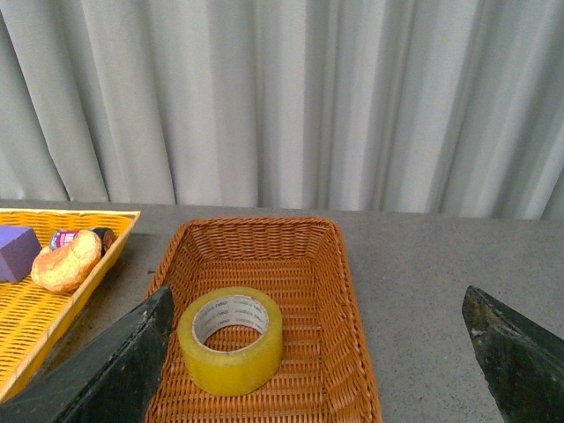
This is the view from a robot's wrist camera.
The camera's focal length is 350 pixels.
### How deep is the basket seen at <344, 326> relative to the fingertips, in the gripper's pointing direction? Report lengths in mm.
Something like 197 millimeters.

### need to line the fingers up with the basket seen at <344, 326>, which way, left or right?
Right, no doubt.

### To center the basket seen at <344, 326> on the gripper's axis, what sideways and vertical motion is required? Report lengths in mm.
Shift 59 millimeters right and 228 millimeters down.

